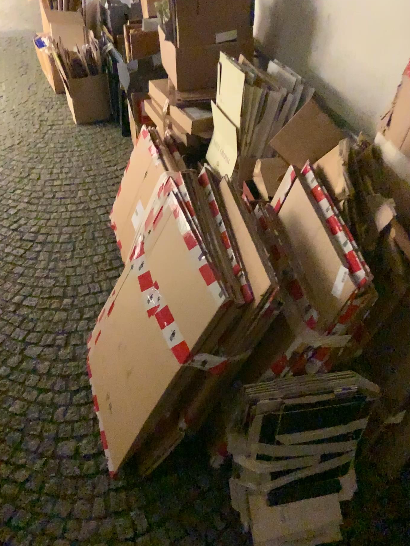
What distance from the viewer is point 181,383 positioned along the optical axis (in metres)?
1.45

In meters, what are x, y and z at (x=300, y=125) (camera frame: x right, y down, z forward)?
(0.31, -0.48, 1.55)

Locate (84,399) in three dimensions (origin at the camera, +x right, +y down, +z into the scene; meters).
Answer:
(-0.47, 0.50, 1.89)

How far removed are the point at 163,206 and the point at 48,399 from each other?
2.97 ft

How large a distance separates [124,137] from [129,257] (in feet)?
5.86

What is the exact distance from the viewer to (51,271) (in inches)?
94.2

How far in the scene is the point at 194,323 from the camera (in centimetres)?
133

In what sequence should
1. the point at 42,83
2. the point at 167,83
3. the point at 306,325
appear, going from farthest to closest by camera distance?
1. the point at 42,83
2. the point at 167,83
3. the point at 306,325

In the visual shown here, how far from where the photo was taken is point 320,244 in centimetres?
136

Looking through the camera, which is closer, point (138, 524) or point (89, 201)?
point (138, 524)

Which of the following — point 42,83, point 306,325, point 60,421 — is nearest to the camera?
point 306,325

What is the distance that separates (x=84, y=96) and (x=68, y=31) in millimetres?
727

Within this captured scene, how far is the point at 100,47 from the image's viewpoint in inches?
142

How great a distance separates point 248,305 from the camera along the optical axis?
1249 millimetres

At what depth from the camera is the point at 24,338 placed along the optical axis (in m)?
2.09

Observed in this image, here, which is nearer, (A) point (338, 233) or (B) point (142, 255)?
(A) point (338, 233)

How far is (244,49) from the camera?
222cm

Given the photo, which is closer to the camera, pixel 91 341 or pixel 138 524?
pixel 138 524

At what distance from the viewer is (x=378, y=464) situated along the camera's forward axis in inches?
65.1

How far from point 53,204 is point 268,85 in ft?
5.03

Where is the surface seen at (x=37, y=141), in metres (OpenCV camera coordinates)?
(-1.20, -0.94, 3.39)

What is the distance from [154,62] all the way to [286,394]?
7.07 feet

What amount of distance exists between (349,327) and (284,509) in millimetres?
663
